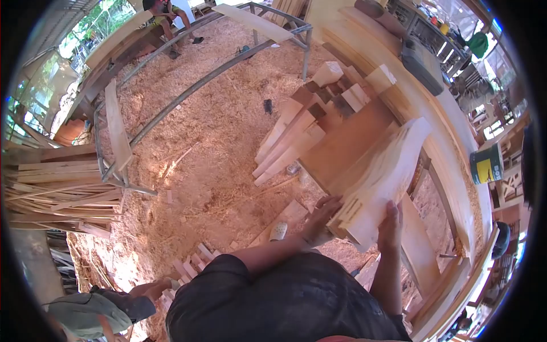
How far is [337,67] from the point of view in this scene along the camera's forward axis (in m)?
0.465

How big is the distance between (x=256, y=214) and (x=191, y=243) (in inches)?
25.75

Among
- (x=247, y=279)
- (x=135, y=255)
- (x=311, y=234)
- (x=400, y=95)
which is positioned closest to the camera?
(x=247, y=279)

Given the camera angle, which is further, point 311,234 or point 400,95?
point 400,95

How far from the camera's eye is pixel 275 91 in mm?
1727

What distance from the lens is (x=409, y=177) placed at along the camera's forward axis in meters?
0.336

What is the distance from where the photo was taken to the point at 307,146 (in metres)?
0.545

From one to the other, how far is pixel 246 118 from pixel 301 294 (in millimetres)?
1602

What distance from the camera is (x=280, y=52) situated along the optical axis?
1947 mm

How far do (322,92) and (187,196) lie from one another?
1428 millimetres

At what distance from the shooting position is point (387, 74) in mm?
437

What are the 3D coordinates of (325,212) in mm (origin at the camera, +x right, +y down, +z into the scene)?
(142, 124, 432)

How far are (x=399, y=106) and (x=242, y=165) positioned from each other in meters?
1.309

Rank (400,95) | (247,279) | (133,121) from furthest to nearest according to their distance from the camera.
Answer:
(133,121) > (400,95) > (247,279)

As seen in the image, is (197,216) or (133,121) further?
(133,121)

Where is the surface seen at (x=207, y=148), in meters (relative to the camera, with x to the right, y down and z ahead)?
(-0.609, -0.160, 1.571)

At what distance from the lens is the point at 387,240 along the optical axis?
306 mm

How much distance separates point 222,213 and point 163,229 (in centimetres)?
65.3

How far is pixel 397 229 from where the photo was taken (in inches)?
11.59

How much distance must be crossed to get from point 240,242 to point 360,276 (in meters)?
1.166

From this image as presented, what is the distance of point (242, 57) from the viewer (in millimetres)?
994

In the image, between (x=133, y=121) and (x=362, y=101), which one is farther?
(x=133, y=121)

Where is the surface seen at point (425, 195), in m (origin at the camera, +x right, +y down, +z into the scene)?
(1.840, 0.360, 1.457)
